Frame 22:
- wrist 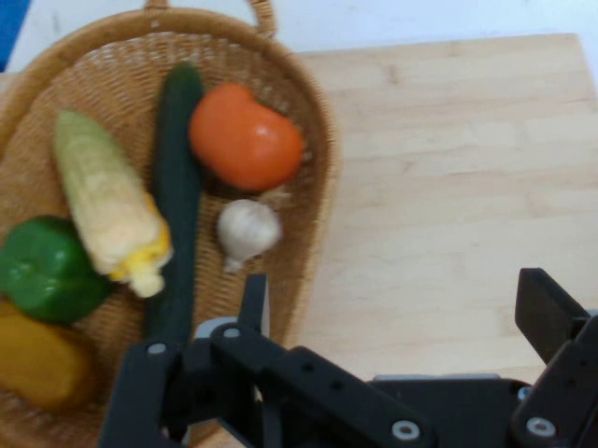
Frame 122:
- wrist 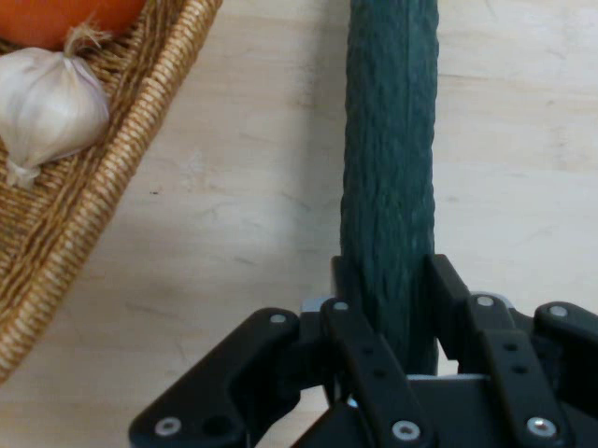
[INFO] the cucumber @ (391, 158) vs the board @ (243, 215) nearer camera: the cucumber
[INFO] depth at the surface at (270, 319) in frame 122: 5.7 inches
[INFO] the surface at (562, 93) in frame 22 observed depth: 21.1 inches
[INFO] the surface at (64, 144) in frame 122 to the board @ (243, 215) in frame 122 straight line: 3.3 inches
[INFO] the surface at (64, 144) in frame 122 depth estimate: 9.1 inches
